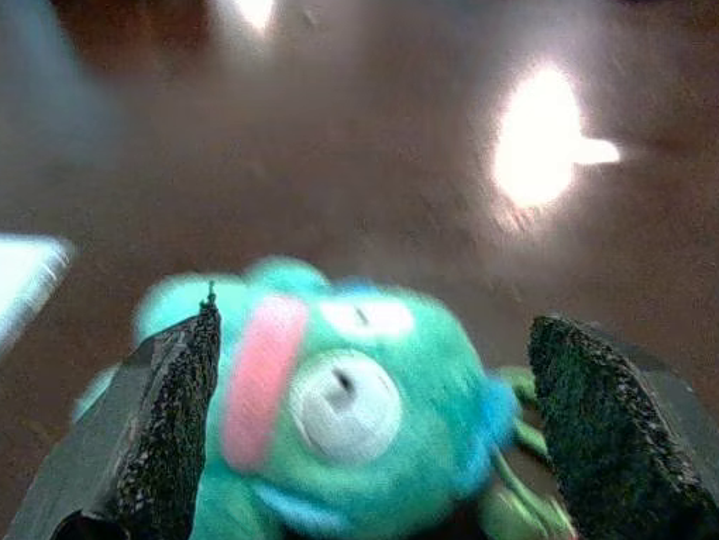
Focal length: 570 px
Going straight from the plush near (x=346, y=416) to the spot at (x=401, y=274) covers 9.9 cm.
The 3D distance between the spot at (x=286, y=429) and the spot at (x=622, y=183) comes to 19.3 cm.
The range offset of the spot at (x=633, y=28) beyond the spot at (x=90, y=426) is 29.6 cm.
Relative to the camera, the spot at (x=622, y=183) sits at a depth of 24.9 cm.
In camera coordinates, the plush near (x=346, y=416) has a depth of 12.2 cm.
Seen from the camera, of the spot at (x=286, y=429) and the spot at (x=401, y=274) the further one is the spot at (x=401, y=274).
